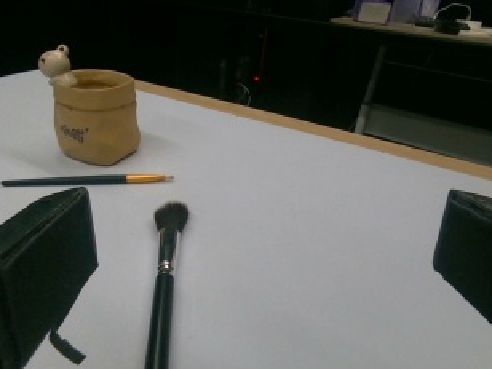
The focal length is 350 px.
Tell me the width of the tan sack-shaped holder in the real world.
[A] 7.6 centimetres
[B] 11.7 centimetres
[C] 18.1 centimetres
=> A
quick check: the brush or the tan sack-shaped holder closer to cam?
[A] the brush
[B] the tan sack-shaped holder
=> A
